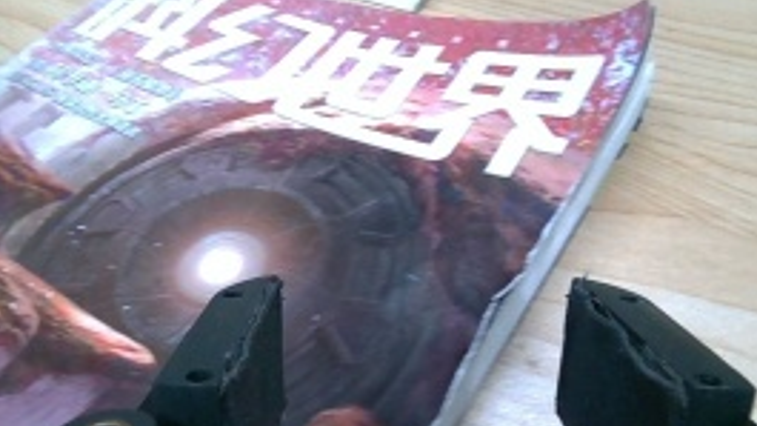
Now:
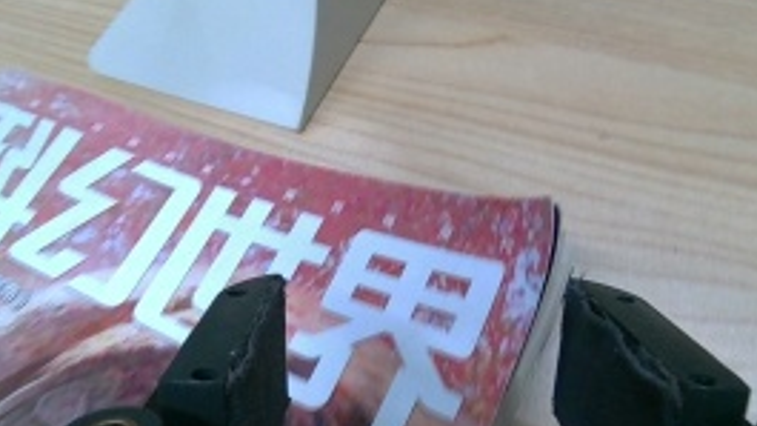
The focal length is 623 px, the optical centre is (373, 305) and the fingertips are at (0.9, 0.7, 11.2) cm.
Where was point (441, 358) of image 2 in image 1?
[549, 118]
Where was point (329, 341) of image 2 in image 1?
[450, 119]
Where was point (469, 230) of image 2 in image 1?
[573, 40]
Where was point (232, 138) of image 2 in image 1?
[362, 3]
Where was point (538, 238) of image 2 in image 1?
[635, 31]
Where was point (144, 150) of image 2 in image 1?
[284, 7]
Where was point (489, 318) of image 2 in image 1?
[591, 90]
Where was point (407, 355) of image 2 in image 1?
[519, 121]
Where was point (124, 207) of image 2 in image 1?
[266, 41]
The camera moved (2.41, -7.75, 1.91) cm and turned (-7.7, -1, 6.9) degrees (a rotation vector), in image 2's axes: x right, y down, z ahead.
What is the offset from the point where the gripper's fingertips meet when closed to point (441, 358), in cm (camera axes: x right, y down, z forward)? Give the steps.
Match in image 1: (549, 118)
Lens distortion: small
Corrected for the turn = (549, 118) rotated by (7.7, 1, -6.9) degrees = (540, -1)
Shift in y = -1 − 358 = -359 px
Pixels from centre = -1 − 305 = -306 px
Depth = (focal length × move down − pixels from centre × move ahead) ÷ shift = (623 × (-7.75) − (-306) × 1.91) ÷ (-359) = (-4828.25 − (-584.46)) ÷ (-359) = -4243.79 ÷ (-359) = 11.8 cm
Right of the camera = (x − centre x) × depth ÷ focal length = (441 − 373) × 11.8 ÷ 623 = 1.3 cm
Down from the camera = (y − centre y) × depth ÷ focal length = (358 − 305) × 11.8 ÷ 623 = 1.0 cm
From the fingertips = (right, down, depth) − fingertips = (1.3, 1.0, 11.8) − (0.9, 0.7, 11.2) = (0.4, 0.3, 0.6) cm
Is that point where the fingertips would close? yes
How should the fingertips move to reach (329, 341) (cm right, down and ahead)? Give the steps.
Match in image 1: (450, 119)
Lens distortion: small
Corrected for the turn = (450, 119) rotated by (7.7, 1, -6.9) degrees = (436, 14)
Shift in y = 14 − 341 = -327 px
Pixels from centre = 14 − 305 = -291 px
Depth = (focal length × move down − pixels from centre × move ahead) ÷ shift = (623 × (-7.75) − (-291) × 1.91) ÷ (-327) = (-4828.25 − (-555.81)) ÷ (-327) = -4272.44 ÷ (-327) = 13.1 cm
Right of the camera = (x − centre x) × depth ÷ focal length = (329 − 373) × 13.1 ÷ 623 = -0.9 cm
Down from the camera = (y − centre y) × depth ÷ focal length = (341 − 305) × 13.1 ÷ 623 = 0.8 cm
From the fingertips = (right, down, depth) − fingertips = (-0.9, 0.8, 13.1) − (0.9, 0.7, 11.2) = (-1.8, 0.1, 1.9) cm
Is that point where the fingertips would close? no
